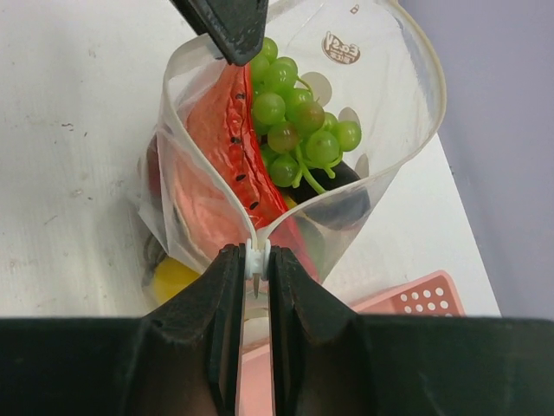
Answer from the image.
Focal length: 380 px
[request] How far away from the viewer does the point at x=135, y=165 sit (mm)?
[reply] 342
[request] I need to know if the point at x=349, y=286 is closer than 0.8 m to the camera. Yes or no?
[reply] yes
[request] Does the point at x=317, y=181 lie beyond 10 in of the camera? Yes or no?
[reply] no
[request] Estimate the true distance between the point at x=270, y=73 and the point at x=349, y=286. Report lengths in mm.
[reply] 297
